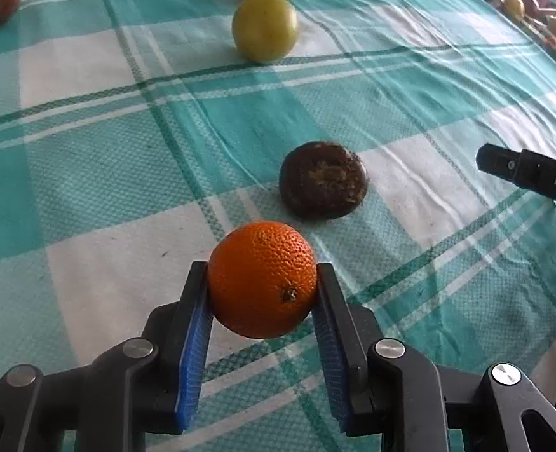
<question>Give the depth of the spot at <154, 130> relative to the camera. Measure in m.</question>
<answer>Relative to the camera, the spot at <154, 130> sits at a depth of 0.210 metres.</answer>
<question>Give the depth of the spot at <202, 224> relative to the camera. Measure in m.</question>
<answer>Relative to the camera, the spot at <202, 224> sits at a depth of 0.186 metres.</answer>
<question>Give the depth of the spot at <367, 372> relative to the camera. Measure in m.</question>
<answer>Relative to the camera, the spot at <367, 372> sits at a depth of 0.079 metres.</answer>
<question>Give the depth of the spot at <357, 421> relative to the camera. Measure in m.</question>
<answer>Relative to the camera, the spot at <357, 421> sits at a depth of 0.071 metres.</answer>
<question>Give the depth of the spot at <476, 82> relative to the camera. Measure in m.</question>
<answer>Relative to the camera, the spot at <476, 82> sits at a depth of 0.345 metres.</answer>
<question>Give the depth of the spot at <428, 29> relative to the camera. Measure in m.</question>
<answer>Relative to the camera, the spot at <428, 29> sits at a depth of 0.383 metres.</answer>
